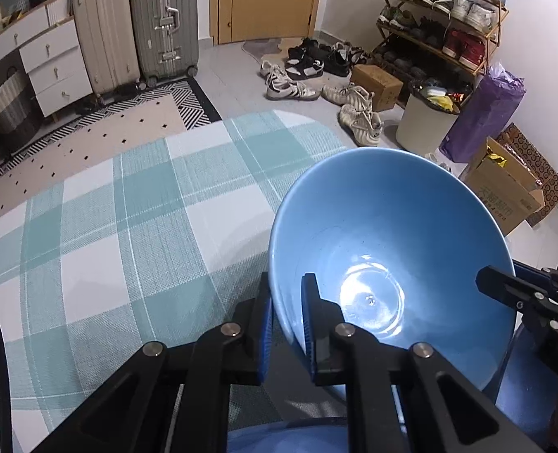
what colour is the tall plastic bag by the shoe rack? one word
Purple
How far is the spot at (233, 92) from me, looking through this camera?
1415 millimeters.
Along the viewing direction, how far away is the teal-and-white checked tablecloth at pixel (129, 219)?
247 millimeters.
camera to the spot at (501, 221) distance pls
901 millimeters.
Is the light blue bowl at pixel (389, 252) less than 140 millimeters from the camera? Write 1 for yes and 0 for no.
0
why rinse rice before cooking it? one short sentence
Rinsing removes surface starch so the grains stick together less.
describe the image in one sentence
A black gripper is at a light blue bowl over a table with a checked cloth, with shoes, suitcases and boxes on the floor behind.
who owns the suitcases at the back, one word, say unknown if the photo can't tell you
Unknown
